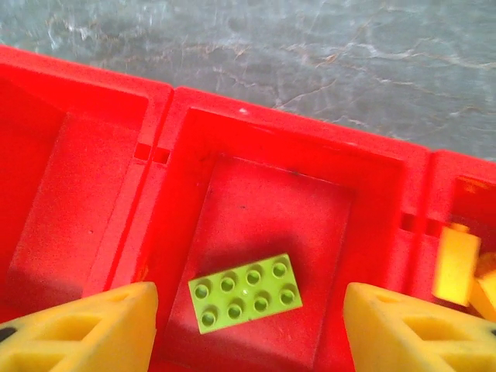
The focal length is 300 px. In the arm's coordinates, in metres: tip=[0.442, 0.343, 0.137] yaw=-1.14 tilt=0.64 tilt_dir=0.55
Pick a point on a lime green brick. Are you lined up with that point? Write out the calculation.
Lime green brick: at (246, 292)
Where the gripper would land, going straight down: (264, 268)
Error right in the image ≈ -0.011 m
Error up in the image ≈ -0.014 m
Image right, in the arm's axes = (cos(yaw), sin(yaw)) = (cos(-1.14), sin(-1.14)) = (0.418, -0.909)
Image up, in the arm's axes = (-sin(yaw), cos(yaw)) = (0.909, 0.418)
Move = error right × image right + error up × image up = -0.011 × (0.418, -0.909) + (-0.014) × (0.909, 0.418) = (-0.017, 0.004) m
Target = tip + move = (0.442, 0.343) + (-0.017, 0.004) = (0.425, 0.347) m
Length of the move = √((-0.017)² + 0.004²) = 0.017 m
Lined up (within 0.02 m)? 0.017 < 0.02, so yes
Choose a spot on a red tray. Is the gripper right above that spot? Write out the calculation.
Red tray: at (163, 101)
Where the gripper would land, going straight down: (264, 268)
Error right in the image ≈ -0.044 m
Error up in the image ≈ 0.082 m
Image right, in the arm's axes = (cos(yaw), sin(yaw)) = (cos(-1.14), sin(-1.14)) = (0.418, -0.909)
Image up, in the arm's axes = (-sin(yaw), cos(yaw)) = (0.909, 0.418)
Move = error right × image right + error up × image up = -0.044 × (0.418, -0.909) + 0.082 × (0.909, 0.418) = (0.056, 0.074) m
Target = tip + move = (0.442, 0.343) + (0.056, 0.074) = (0.498, 0.417) m
Length of the move = √(0.056² + 0.074²) = 0.093 m
Lined up (within 0.02 m)? 0.093 ≥ 0.02, so no
